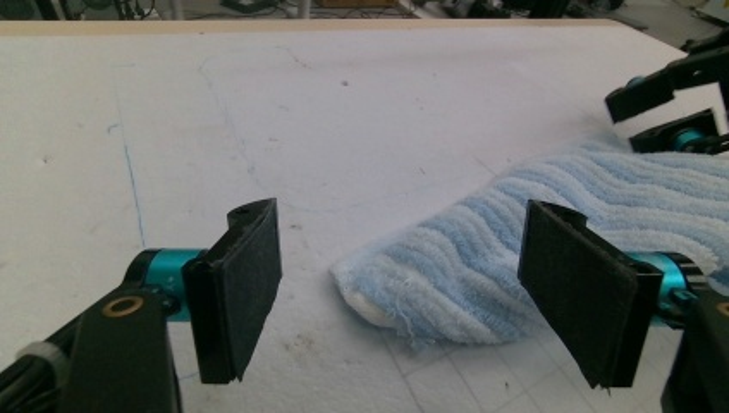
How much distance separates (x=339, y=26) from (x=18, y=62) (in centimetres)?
23.9

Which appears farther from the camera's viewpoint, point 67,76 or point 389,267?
point 67,76

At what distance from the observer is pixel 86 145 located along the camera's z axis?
0.606 feet

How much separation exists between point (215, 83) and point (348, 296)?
17.8 cm

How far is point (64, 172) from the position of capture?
0.559 ft

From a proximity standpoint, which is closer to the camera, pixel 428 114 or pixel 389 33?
pixel 428 114

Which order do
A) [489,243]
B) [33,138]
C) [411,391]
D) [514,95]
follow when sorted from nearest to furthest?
1. [411,391]
2. [489,243]
3. [33,138]
4. [514,95]

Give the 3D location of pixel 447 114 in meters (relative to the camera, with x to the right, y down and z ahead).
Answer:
(0.060, -0.067, 0.269)

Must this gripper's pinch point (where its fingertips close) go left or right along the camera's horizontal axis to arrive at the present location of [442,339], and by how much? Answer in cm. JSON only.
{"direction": "right", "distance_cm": 2.1}

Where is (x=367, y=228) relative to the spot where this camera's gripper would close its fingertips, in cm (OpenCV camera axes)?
(-0.8, 0.3, 6.5)

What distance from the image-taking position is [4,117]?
188mm

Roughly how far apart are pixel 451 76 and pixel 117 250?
0.27m

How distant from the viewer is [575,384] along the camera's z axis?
0.14 metres

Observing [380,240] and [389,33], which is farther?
[389,33]

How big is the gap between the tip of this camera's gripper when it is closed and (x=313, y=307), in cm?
5.3

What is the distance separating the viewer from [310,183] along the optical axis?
19.3cm

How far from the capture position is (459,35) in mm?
393

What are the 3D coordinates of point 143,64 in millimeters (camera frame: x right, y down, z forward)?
(-147, -94, 246)

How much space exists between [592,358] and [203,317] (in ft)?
0.25

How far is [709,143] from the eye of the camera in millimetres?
210

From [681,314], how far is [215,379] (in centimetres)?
8.7

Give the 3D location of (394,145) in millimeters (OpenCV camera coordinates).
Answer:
(18, -38, 230)

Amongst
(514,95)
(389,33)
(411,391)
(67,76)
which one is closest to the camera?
(411,391)

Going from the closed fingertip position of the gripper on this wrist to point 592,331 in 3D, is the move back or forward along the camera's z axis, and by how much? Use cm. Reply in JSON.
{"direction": "back", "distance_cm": 3.8}

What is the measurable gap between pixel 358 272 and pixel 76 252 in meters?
0.11

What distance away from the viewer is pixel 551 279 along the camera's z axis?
3.60 inches

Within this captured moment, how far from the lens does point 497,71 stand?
13.47 inches
